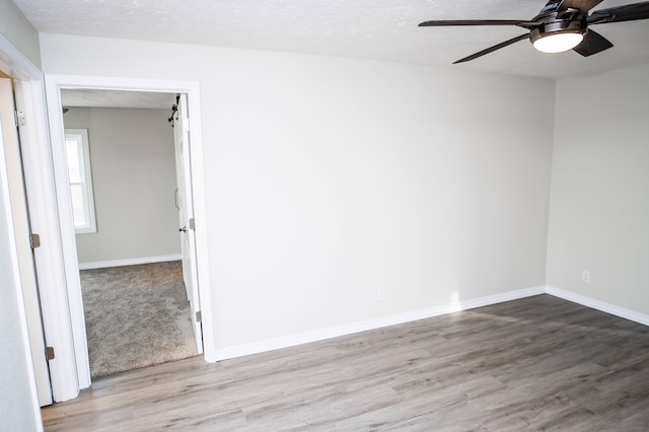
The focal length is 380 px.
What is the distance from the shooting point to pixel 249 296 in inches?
123

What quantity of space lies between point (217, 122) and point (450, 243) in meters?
2.53

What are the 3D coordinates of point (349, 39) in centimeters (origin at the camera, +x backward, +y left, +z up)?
(-268, -18, 125)

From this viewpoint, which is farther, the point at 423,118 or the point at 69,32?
the point at 423,118

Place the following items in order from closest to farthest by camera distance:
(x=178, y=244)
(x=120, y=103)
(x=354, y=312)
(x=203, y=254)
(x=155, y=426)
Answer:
(x=155, y=426) → (x=203, y=254) → (x=354, y=312) → (x=120, y=103) → (x=178, y=244)

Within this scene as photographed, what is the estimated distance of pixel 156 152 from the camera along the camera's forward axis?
239 inches

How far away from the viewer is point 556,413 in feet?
7.75

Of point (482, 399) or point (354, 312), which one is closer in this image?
point (482, 399)

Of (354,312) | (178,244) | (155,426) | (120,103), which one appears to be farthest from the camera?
(178,244)

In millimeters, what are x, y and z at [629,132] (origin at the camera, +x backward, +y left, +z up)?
(-3617, -2902, 797)

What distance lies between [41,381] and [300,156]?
93.2 inches

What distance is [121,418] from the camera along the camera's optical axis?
2379 millimetres

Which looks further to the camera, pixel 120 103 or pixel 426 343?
pixel 120 103

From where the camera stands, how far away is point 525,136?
4098 millimetres

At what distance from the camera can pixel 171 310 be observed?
407 cm

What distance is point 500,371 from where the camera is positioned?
2840mm

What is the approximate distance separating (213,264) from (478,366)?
2.20 m

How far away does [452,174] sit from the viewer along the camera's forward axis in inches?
149

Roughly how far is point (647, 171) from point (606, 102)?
781 mm

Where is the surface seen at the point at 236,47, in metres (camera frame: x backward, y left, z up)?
(-2.82, 0.65, 1.25)

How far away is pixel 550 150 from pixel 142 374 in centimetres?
458

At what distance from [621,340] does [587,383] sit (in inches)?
38.1

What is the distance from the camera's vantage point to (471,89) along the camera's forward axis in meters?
3.72
